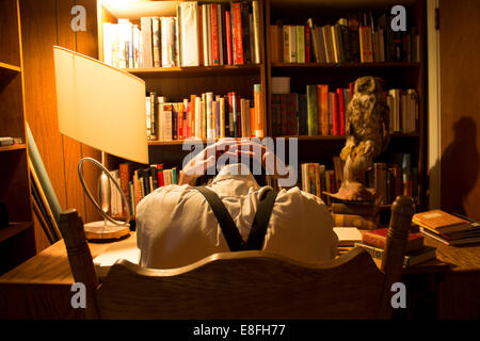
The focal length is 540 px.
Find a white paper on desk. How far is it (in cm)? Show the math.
Position in the image: (118, 254)
Edges: (94, 261), (138, 248)
Apparent span = sqrt((138 - 94)^2 + (261 - 248)^2) = 46 px
Actual span: about 13.9 cm
Depth = focal length * actual span / apparent span = 540 * 13.9 / 46 = 163.2 cm
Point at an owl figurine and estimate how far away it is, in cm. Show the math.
Position in the image: (364, 137)
Edges: (353, 199), (373, 77)
Apparent span = sqrt((373 - 353)^2 + (199 - 77)^2) = 124 px
Actual span: about 45.5 cm
Depth = focal length * actual span / apparent span = 540 * 45.5 / 124 = 198.1 cm
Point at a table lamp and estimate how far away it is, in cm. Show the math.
Position in the image: (100, 125)
Edges: (88, 57), (122, 236)
Apparent span = sqrt((122 - 88)^2 + (236 - 57)^2) = 182 px
Actual span: about 54.0 cm
Depth = focal length * actual span / apparent span = 540 * 54.0 / 182 = 160.2 cm
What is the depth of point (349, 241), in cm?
166.6
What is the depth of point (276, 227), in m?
1.226
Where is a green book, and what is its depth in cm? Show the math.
Position in the image: (408, 258)
Edges: (354, 244), (434, 257)
Apparent span = sqrt((434 - 354)^2 + (257 - 244)^2) = 81 px
Actual span: about 22.8 cm
Depth = focal length * actual span / apparent span = 540 * 22.8 / 81 = 152.0 cm
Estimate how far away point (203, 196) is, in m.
1.246
